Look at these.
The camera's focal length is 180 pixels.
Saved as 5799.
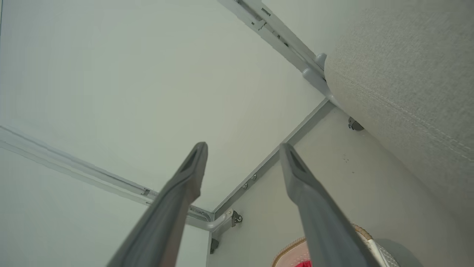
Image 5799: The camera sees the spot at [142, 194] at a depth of 95.1 cm.
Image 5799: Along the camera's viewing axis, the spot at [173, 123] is 81.2 cm out.
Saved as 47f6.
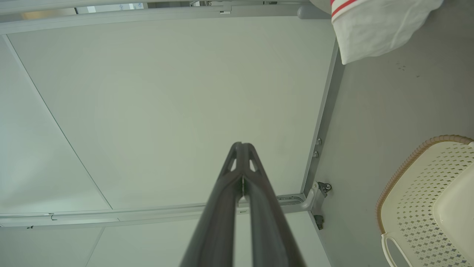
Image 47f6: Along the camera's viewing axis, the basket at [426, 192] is 39.4 cm out.
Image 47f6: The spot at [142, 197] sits 104.4 cm from the camera.
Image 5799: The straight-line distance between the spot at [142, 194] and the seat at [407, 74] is 109.9 cm.
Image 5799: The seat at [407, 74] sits 22.7 cm from the camera.
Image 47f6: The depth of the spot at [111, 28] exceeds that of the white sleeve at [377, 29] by 40.9 cm.
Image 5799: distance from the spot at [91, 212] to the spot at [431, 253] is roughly 108.9 cm
